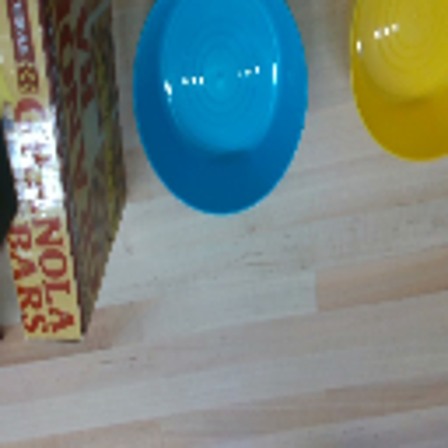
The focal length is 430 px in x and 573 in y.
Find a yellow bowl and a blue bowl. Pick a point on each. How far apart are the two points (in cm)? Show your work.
Yellow bowl: pixel (407, 71), depth ≈ 32.9 cm
Blue bowl: pixel (218, 96), depth ≈ 33.5 cm
Offset across the image ≈ 14.3 cm
Depth offset = 33.5 − 32.9 = 0.6 cm
Straight-line distance = √(offset across the image² + depth offset²) = √(14.3² + 0.6²) = 14.3 cm
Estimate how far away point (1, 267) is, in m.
0.388
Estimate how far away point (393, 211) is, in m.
0.374
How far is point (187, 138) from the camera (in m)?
0.345
